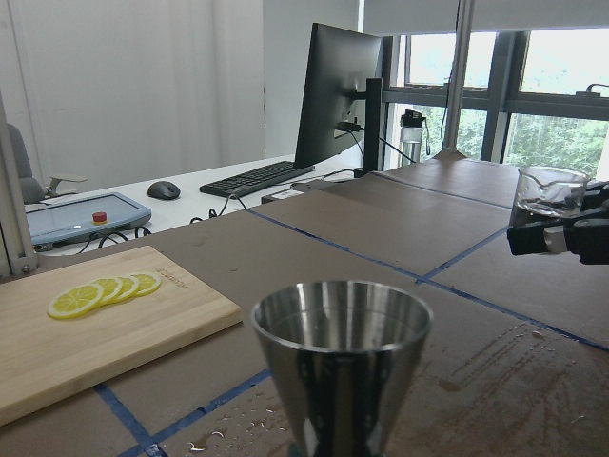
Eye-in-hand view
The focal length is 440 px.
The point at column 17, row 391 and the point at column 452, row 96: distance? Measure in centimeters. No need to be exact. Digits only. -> 126
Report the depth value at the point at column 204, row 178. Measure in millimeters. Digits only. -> 1486
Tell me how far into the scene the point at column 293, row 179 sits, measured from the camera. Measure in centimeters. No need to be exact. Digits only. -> 148
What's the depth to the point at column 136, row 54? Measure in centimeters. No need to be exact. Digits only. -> 254
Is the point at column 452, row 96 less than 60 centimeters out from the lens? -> no
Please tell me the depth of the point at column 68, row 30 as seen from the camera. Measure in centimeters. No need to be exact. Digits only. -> 226
